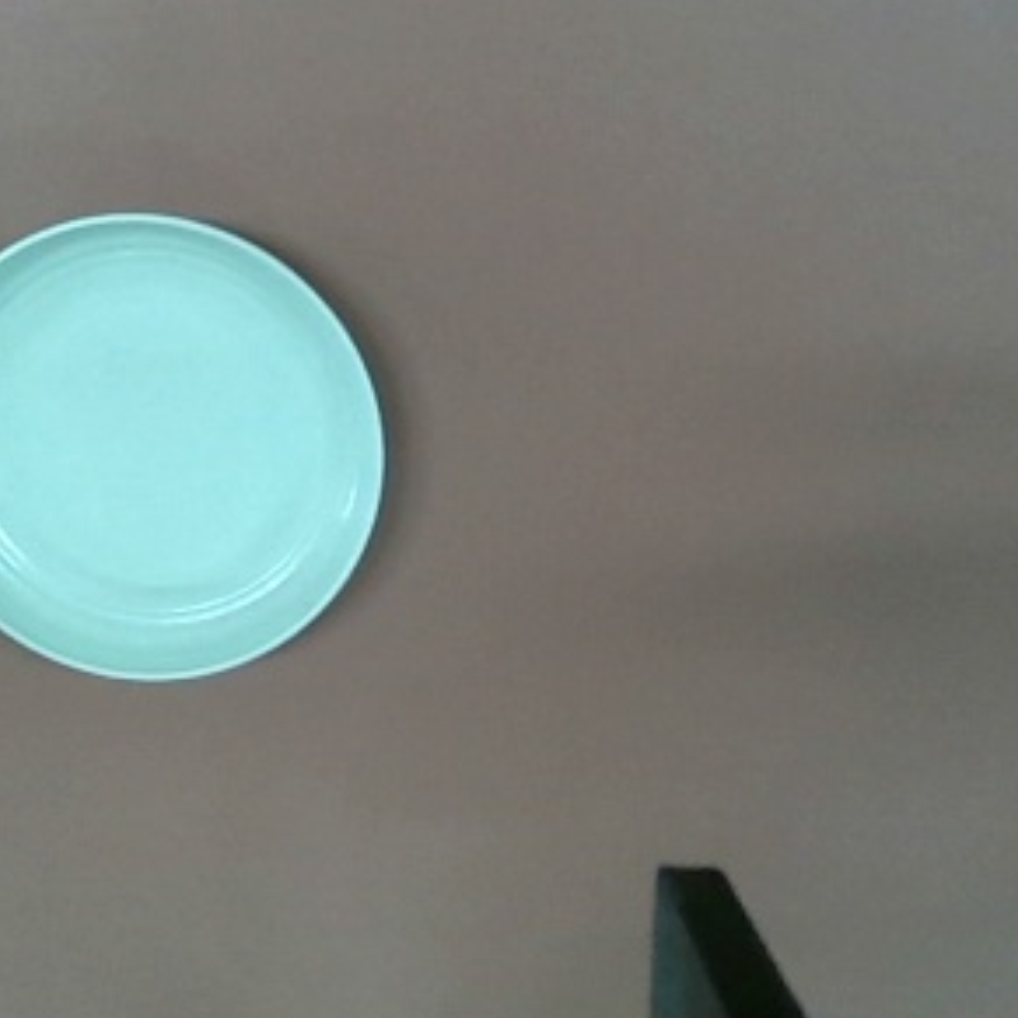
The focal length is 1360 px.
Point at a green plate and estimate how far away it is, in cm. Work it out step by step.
Location: (145, 446)
Endpoints: (145, 215), (145, 680)
Size in the image = 680 - 215 = 465 px
Actual size ≈ 19.8 cm
Distance from the camera = focal length × actual size / size in the image = 1360 × 19.8 / 465 = 57.9 cm
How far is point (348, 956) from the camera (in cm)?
63.5
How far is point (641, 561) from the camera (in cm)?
58.5
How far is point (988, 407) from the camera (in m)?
0.565
